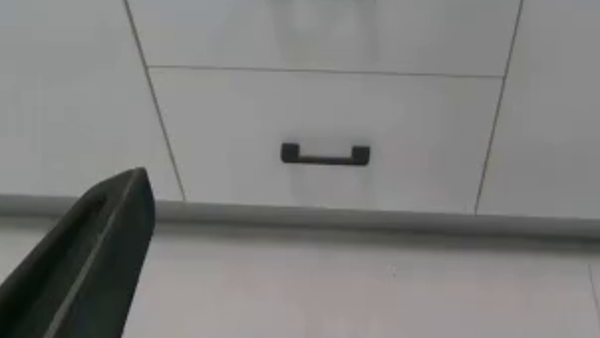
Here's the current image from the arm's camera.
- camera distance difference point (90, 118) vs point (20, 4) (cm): 10.2
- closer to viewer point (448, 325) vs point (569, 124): point (569, 124)
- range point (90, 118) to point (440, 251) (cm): 49.8
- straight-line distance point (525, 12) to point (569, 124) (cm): 15.8
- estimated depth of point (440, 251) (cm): 91.6
